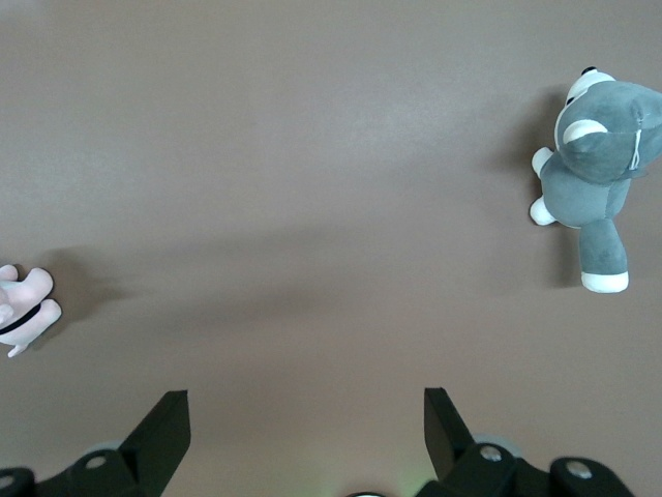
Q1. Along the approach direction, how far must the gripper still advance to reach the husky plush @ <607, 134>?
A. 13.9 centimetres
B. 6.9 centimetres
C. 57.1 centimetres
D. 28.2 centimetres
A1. D.

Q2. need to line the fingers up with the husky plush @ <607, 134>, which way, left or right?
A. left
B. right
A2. B.

